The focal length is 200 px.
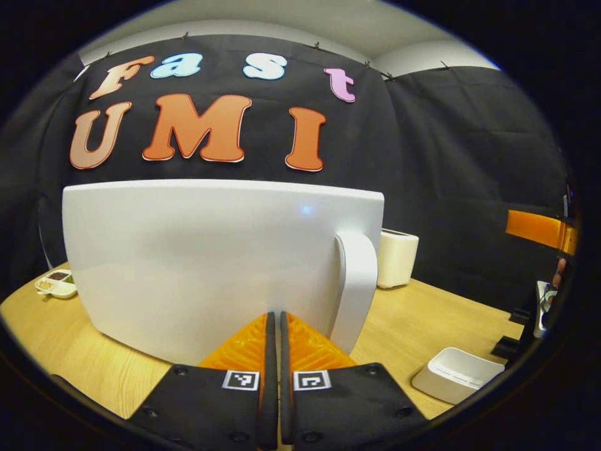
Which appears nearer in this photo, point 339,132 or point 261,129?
point 261,129

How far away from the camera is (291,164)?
0.70m

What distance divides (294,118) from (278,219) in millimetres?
712

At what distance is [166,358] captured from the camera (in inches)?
5.19

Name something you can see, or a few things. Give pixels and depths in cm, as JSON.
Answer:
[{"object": "door handle", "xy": [357, 282], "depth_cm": 12.7}, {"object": "microwave door", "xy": [200, 263], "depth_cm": 12.9}]

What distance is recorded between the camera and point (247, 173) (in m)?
0.65

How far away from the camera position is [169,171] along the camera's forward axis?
0.54 m

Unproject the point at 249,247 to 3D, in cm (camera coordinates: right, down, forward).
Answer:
(-3.5, 1.7, 13.5)

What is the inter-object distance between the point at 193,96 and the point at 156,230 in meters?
0.73

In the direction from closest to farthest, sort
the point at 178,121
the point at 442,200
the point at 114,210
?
the point at 114,210 < the point at 178,121 < the point at 442,200

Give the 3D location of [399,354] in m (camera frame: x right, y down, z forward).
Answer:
(0.165, 0.226, 0.224)

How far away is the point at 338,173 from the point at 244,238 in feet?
2.41

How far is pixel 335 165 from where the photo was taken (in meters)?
0.78

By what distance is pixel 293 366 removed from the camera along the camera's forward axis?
7.8 centimetres

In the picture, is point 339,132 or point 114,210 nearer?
point 114,210

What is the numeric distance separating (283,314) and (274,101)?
2.641 feet

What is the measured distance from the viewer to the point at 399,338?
10.66 inches

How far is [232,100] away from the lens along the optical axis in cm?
57.7
